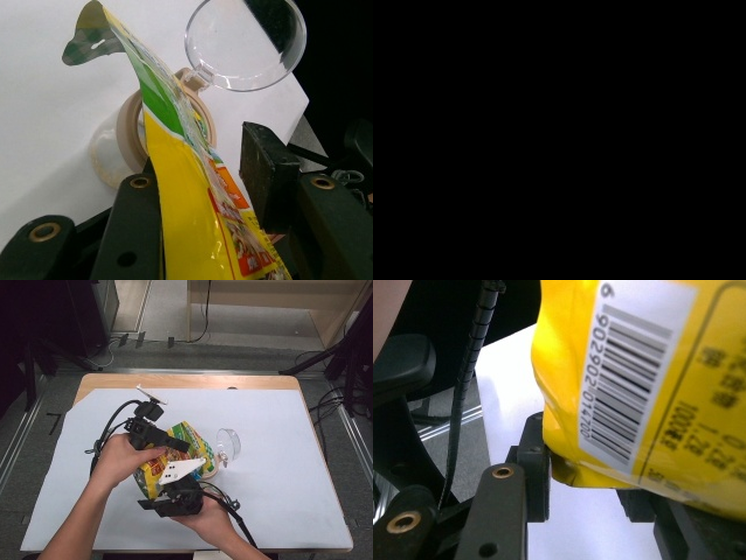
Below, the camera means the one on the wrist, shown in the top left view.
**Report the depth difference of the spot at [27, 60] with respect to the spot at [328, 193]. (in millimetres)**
159

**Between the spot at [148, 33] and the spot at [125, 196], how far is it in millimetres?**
285

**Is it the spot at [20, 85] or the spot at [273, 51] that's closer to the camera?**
spot at [273, 51]

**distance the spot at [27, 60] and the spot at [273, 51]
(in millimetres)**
211

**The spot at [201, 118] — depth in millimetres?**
209

